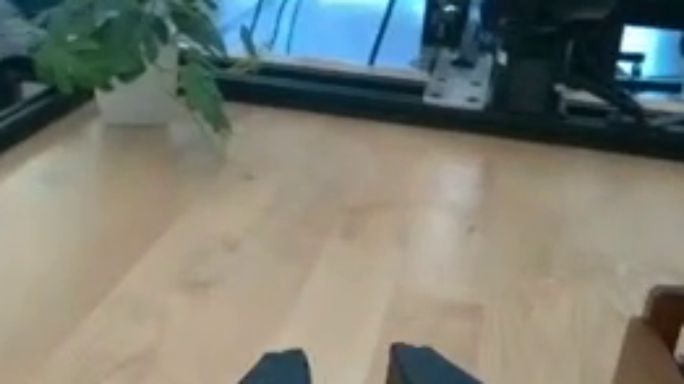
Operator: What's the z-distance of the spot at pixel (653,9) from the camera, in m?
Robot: 1.135 metres
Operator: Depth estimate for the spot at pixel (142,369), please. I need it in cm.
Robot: 37.1 centimetres
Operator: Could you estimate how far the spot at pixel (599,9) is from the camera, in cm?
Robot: 67.7 centimetres
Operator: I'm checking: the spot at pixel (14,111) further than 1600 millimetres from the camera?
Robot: nope
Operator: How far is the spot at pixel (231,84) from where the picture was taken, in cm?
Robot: 73.8 centimetres
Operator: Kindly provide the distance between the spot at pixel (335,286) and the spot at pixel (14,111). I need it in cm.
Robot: 31.6 centimetres
